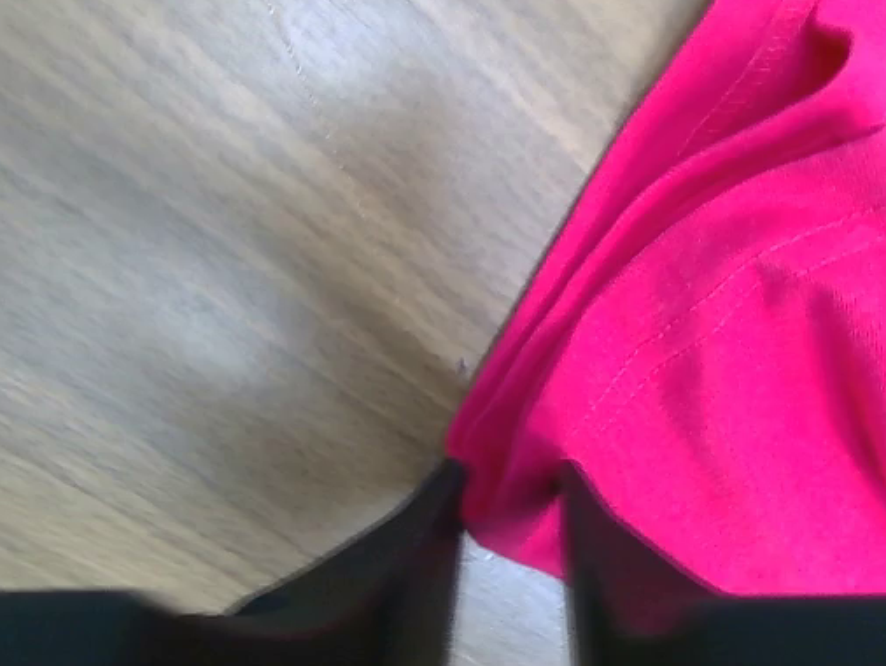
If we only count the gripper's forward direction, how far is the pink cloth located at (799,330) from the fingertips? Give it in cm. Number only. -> 2.0
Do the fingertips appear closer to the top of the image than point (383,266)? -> no
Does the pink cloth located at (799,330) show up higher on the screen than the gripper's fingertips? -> yes
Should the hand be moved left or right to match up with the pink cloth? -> right
